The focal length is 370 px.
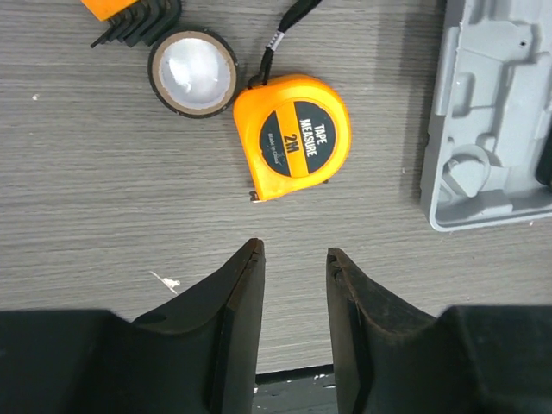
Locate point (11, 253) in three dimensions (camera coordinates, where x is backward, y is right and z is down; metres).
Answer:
(-0.219, -0.149, 0.026)

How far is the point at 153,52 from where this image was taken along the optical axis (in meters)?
0.172

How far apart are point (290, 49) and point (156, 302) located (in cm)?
17.8

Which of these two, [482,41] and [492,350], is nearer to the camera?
[492,350]

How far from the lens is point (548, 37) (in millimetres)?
190

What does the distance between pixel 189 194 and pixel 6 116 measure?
93mm

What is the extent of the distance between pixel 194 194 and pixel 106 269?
74 millimetres

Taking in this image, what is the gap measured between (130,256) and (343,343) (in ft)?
0.588

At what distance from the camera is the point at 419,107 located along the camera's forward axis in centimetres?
21.6

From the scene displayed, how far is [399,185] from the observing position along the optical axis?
0.782ft

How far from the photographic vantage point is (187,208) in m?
0.223

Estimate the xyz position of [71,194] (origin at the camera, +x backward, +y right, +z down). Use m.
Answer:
(-0.209, -0.110, -0.007)

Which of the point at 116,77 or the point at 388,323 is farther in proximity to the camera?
the point at 116,77

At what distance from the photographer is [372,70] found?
20.1 centimetres

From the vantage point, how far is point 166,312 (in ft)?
0.265

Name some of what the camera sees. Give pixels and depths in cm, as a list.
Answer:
- round orange tape measure (291, 136): 19.1 cm

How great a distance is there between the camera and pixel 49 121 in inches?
7.47

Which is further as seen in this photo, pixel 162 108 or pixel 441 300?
pixel 441 300
